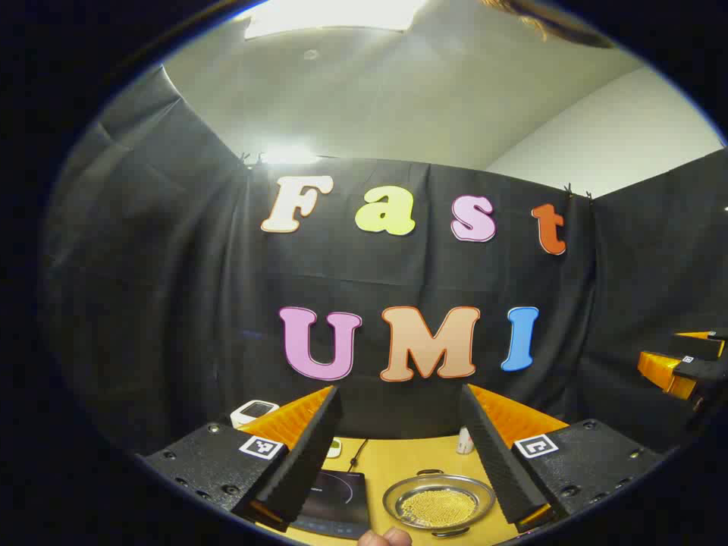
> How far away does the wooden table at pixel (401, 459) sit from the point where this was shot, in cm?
Roughly 57.6 cm from the viewpoint.
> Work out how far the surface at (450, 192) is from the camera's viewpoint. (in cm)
The depth is 87.1 cm.
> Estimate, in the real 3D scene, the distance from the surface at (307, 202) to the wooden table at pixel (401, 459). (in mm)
The distance is about 1140 mm.
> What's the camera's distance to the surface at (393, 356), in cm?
Somewhere near 75.7 cm.
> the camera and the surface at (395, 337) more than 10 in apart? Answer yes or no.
Yes.
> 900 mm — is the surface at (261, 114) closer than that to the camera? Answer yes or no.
No.
